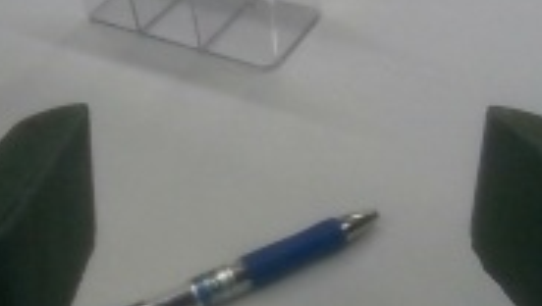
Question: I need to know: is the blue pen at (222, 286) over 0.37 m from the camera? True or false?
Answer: False.

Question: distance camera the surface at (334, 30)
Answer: 0.339 m.

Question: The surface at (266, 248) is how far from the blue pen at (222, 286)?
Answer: 0.021 m.

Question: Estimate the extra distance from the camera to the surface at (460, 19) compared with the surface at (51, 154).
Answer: 0.258 m.

